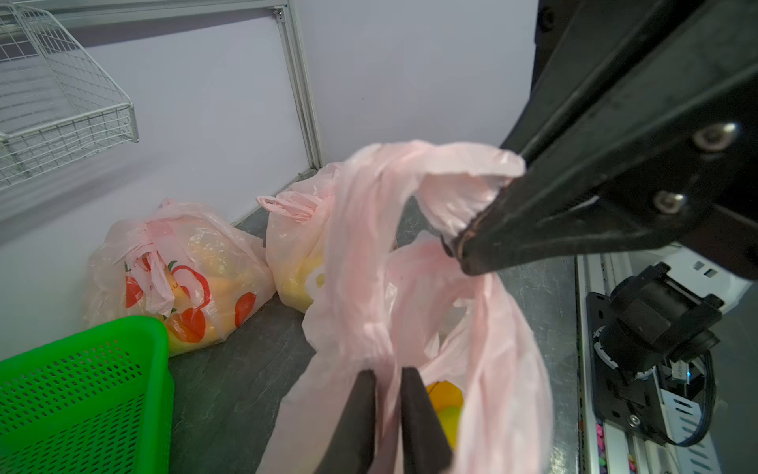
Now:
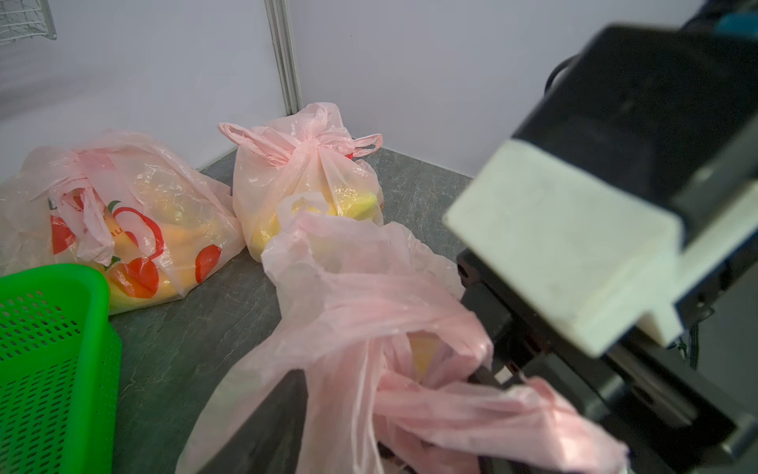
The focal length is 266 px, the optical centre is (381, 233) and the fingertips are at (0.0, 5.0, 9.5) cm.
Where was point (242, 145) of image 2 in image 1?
[274, 211]
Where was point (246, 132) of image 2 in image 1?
[277, 201]
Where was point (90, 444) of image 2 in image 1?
[155, 472]
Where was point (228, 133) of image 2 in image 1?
[264, 204]
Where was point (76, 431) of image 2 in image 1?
[146, 460]
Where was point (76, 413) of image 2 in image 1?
[145, 444]
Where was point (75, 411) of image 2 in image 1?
[145, 442]
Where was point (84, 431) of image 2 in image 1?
[152, 460]
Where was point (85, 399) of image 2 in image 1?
[152, 432]
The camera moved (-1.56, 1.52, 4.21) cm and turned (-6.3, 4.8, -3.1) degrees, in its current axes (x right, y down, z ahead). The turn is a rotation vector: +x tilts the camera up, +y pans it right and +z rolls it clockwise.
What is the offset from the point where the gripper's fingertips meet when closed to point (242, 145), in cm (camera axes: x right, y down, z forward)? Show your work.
Same point in image 1: (274, 211)
Lens distortion: small, but non-square pixels can throw off triangulation
Estimated depth ~ 26.2 cm
Right of the camera ~ -13.8 cm
Down from the camera ~ -8.2 cm
From the fingertips = (right, down, depth) - fingertips = (-13.8, -8.2, 26.2) - (0.0, 5.0, 9.5) = (-13.8, -13.2, 16.7) cm
Would closing now pinch that exact spot? no
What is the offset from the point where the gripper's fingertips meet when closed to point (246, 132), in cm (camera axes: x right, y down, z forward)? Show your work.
Same point in image 1: (277, 201)
Lens distortion: small, but non-square pixels can throw off triangulation
Estimated depth ~ 26.8 cm
Right of the camera ~ -13.7 cm
Down from the camera ~ -9.5 cm
From the fingertips = (right, down, depth) - fingertips = (-13.7, -9.5, 26.8) - (0.0, 5.0, 9.5) = (-13.7, -14.5, 17.3) cm
Would closing now pinch that exact spot? no
